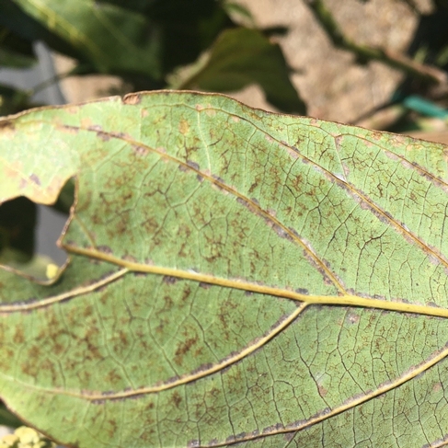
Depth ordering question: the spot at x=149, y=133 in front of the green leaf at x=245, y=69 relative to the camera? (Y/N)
Y
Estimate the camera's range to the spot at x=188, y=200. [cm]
Depth: 24.6 centimeters.
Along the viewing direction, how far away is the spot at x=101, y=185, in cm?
That's 24.2 centimeters.
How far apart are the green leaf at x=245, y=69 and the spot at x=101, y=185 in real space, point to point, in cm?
Just about 14.6 centimeters.
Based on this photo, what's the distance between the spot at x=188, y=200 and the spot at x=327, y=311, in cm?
About 5.3 centimeters apart.
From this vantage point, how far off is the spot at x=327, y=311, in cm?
It's 25.3 centimeters away.
